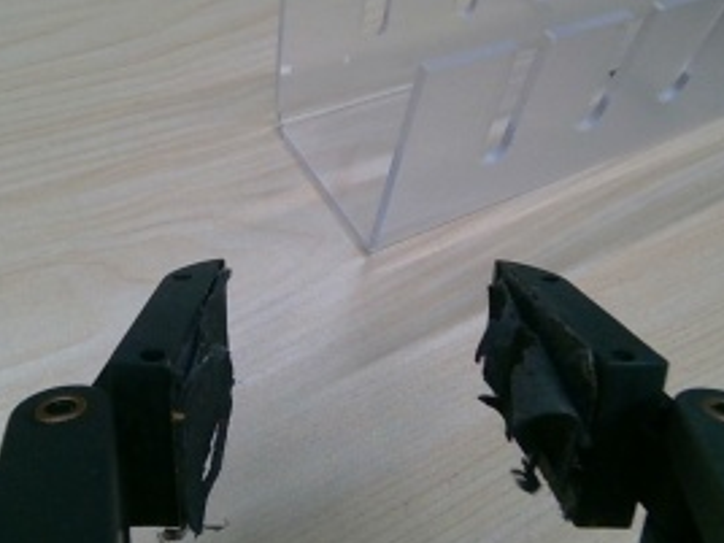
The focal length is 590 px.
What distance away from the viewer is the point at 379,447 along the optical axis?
5.89 inches

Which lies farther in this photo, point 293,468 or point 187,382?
point 293,468

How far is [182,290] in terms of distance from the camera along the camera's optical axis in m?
0.09

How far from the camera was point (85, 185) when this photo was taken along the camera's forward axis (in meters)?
0.18

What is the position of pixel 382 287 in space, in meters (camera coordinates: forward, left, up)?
(0.180, -0.006, -0.005)

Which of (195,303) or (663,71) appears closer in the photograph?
(195,303)

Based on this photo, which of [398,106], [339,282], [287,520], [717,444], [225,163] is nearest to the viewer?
[717,444]

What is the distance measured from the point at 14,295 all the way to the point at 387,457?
112mm

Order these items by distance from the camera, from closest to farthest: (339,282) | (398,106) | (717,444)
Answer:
1. (717,444)
2. (339,282)
3. (398,106)

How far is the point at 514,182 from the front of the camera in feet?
0.66

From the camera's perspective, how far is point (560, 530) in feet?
0.48

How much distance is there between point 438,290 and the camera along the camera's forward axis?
183 mm

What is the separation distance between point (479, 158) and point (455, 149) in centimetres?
1.4

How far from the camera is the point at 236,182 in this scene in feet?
0.64

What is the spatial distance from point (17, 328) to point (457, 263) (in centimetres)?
13.1

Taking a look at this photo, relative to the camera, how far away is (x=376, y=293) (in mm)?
178

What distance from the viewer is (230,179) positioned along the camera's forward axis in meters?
0.20

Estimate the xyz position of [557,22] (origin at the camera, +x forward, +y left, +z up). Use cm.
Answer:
(24.7, -7.9, 10.2)

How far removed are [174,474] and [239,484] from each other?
0.07m

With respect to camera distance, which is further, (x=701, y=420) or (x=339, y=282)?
(x=339, y=282)

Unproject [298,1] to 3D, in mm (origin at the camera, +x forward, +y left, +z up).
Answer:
(176, 19, 82)

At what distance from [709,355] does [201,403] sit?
16.7 centimetres

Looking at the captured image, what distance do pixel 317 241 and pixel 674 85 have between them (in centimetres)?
13.4
